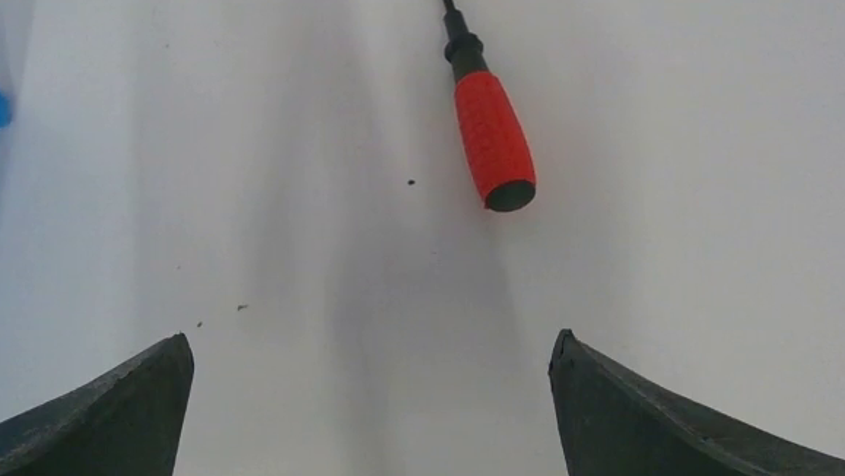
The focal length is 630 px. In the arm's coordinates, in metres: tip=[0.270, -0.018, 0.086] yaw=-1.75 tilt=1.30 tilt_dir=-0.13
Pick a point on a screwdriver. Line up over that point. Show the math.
Screwdriver: at (494, 140)
Where the gripper would land: (415, 416)
Gap right in the image ~ 0.035 m
Gap up in the image ~ 0.094 m
Image right, in the arm's axes = (cos(yaw), sin(yaw)) = (cos(-1.75), sin(-1.75)) = (-0.178, -0.984)
Image up, in the arm's axes = (-sin(yaw), cos(yaw)) = (0.984, -0.178)
Move = gap right * image right + gap up * image up = 0.035 * (-0.178, -0.984) + 0.094 * (0.984, -0.178) = (0.086, -0.051) m
Goal = tip + move = (0.270, -0.018) + (0.086, -0.051) = (0.356, -0.069) m
Distance to move = sqrt(0.086**2 + (-0.051)**2) = 0.100 m
Lined up before the move (within 0.02 m)? 0.100 >= 0.02, so no
